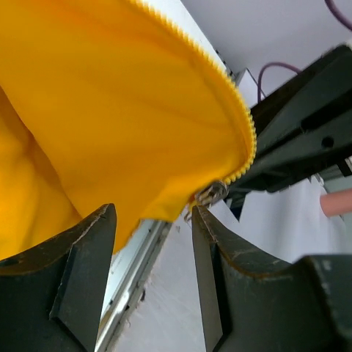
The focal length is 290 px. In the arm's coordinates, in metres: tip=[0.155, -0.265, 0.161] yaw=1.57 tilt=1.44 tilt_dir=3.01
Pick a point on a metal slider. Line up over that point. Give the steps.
Metal slider: at (211, 193)
Going straight down, the gripper lands at: (39, 257)
Gap right in the picture: about 0.034 m
Gap up in the picture: about 0.017 m
Picture right, in the arm's axes = (cos(yaw), sin(yaw)) = (cos(1.57), sin(1.57)) = (0.001, 1.000)
Picture up, in the arm's axes = (-sin(yaw), cos(yaw)) = (-1.000, 0.001)
Move = gap right * picture right + gap up * picture up = 0.034 * (0.001, 1.000) + 0.017 * (-1.000, 0.001) = (-0.017, 0.034) m
New position = tip + move = (0.155, -0.265) + (-0.017, 0.034) = (0.138, -0.231) m
Distance to move = sqrt((-0.017)^2 + 0.034^2) = 0.038 m
Lined up to begin with (within 0.02 m)? 0.038 >= 0.02, so no
